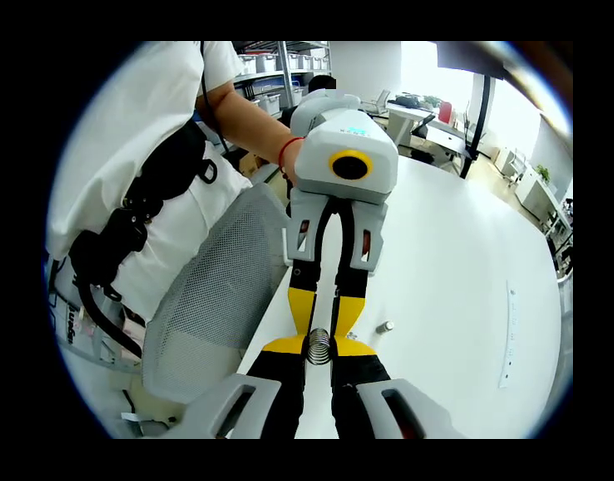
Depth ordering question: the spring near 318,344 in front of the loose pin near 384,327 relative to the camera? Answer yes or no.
yes
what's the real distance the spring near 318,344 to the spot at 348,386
45 mm
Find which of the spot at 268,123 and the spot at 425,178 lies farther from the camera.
the spot at 425,178
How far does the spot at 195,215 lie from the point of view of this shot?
180 mm
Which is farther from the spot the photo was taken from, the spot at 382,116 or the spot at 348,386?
the spot at 382,116
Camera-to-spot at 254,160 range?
1542 mm
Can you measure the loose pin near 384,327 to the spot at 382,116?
4636 mm
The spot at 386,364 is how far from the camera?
236 mm
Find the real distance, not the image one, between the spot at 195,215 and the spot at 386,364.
360 mm
